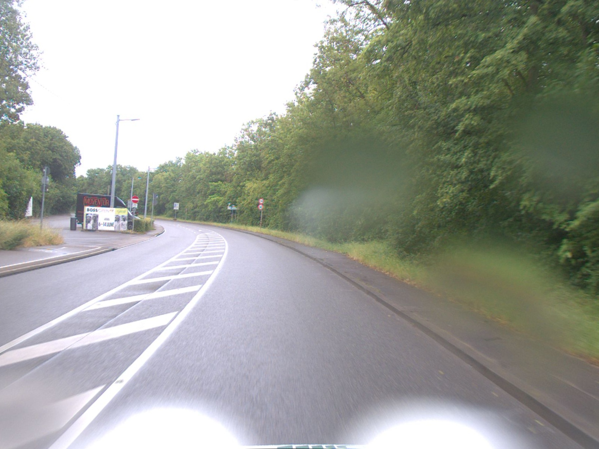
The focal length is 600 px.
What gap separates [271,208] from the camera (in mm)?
69254

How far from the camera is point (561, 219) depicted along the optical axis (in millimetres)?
13787

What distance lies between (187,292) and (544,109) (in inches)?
370

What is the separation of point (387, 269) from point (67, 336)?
11737 mm

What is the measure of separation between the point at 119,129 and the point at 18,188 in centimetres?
1225

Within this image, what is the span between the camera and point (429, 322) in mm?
9000

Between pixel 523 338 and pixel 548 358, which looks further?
pixel 523 338

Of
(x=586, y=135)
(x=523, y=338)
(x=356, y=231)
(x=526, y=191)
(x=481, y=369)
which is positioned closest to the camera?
(x=481, y=369)

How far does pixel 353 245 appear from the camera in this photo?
93.7ft

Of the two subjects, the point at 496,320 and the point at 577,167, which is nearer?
the point at 496,320

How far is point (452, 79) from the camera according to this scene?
48.1 feet

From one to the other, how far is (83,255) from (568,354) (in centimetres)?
1982

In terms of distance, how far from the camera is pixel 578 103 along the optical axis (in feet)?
39.7

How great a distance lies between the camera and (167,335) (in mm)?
8070

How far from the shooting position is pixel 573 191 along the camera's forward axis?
522 inches

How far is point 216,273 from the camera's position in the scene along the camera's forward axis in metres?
17.8

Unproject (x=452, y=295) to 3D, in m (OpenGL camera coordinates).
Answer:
(3.06, -1.35, -12.14)

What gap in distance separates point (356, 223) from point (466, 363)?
79.2 feet

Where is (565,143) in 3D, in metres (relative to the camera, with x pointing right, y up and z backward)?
(5.26, 1.53, -12.03)

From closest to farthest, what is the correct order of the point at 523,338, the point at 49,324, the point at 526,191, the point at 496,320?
the point at 523,338 → the point at 49,324 → the point at 496,320 → the point at 526,191

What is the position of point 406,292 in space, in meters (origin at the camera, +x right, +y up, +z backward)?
(2.28, -1.37, -12.92)

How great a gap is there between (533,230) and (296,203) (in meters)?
39.3

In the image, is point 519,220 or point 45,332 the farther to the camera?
point 519,220
